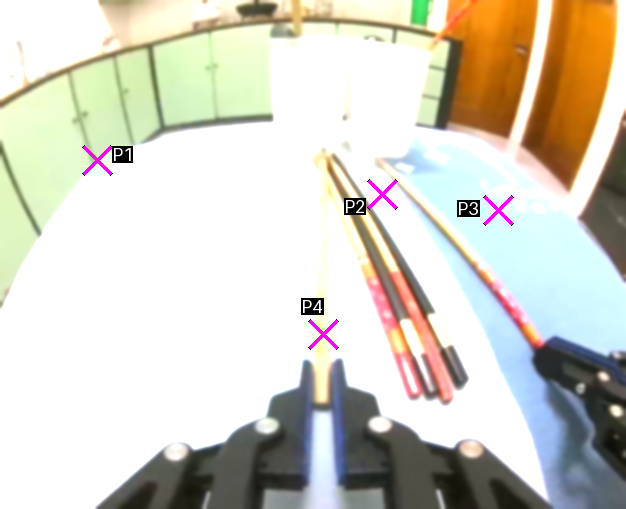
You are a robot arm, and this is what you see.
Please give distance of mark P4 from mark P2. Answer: 14.1 cm
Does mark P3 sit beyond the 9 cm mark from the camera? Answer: Yes.
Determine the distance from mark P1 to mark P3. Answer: My estimate is 176.3 cm.
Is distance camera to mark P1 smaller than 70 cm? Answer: No.
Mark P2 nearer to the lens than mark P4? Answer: No.
